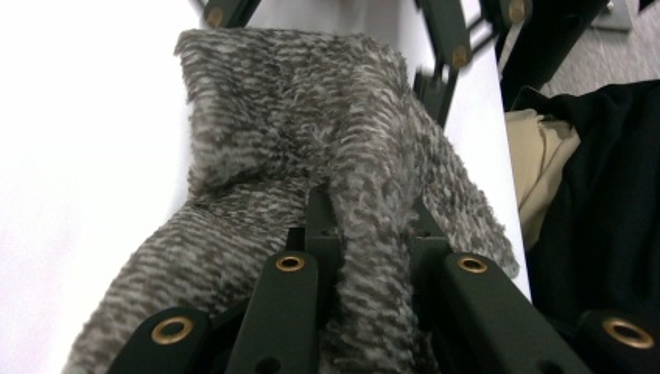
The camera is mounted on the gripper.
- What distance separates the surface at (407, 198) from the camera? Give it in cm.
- ~8.4cm
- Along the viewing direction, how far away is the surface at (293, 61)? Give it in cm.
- ~10.0cm
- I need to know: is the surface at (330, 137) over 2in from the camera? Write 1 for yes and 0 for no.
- 1
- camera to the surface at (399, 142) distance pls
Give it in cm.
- ~8.5cm
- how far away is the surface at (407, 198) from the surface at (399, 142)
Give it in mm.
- ~14mm
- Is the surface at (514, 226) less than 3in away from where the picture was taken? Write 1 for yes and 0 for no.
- 0
